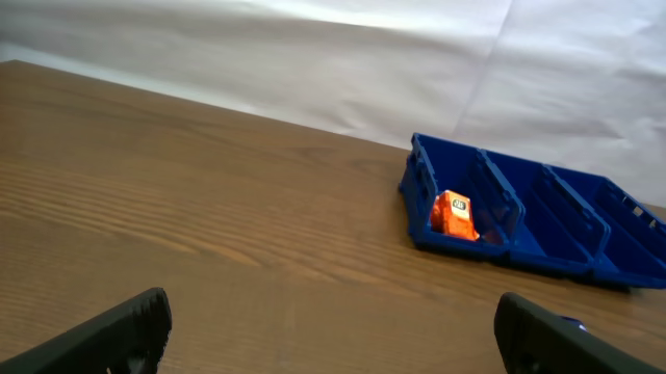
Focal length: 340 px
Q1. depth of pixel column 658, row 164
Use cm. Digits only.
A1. 60.0

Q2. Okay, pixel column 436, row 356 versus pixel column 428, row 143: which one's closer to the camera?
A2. pixel column 436, row 356

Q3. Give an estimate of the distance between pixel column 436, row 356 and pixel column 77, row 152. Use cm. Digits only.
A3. 45.5

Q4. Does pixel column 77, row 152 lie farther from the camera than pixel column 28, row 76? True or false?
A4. false

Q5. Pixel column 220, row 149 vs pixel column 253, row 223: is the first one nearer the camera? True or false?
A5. false

